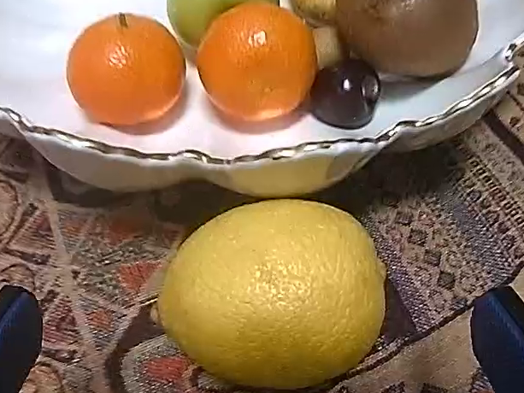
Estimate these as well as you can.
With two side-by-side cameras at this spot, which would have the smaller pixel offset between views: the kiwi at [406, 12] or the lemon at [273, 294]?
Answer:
the kiwi
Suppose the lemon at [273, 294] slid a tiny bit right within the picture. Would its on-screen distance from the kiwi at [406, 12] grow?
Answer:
no
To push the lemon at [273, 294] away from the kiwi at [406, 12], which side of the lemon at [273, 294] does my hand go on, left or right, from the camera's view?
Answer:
right
